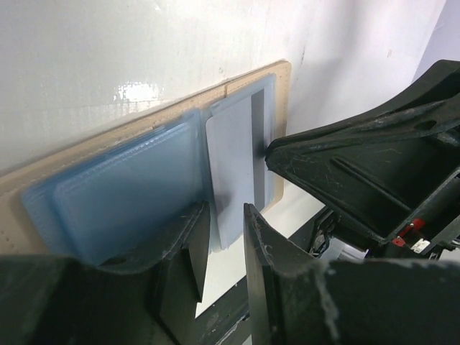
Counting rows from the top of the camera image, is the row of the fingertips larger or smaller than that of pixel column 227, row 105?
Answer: larger
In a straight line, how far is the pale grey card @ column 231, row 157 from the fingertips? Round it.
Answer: approximately 0.03 m
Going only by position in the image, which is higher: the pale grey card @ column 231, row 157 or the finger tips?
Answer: the pale grey card @ column 231, row 157
